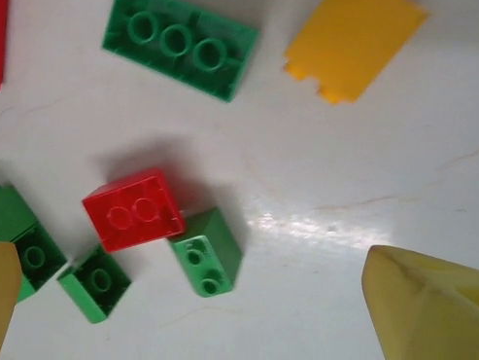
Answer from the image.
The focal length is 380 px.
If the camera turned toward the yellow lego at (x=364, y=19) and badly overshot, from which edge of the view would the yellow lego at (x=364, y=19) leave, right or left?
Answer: Left
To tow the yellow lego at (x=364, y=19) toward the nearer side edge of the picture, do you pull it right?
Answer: Yes
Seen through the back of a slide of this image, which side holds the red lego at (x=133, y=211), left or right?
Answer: Right
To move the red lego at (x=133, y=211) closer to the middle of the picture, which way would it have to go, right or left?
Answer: Right
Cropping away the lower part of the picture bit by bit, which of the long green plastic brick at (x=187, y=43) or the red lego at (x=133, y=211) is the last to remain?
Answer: The long green plastic brick
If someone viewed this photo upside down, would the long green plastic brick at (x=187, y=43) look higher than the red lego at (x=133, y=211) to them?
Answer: No
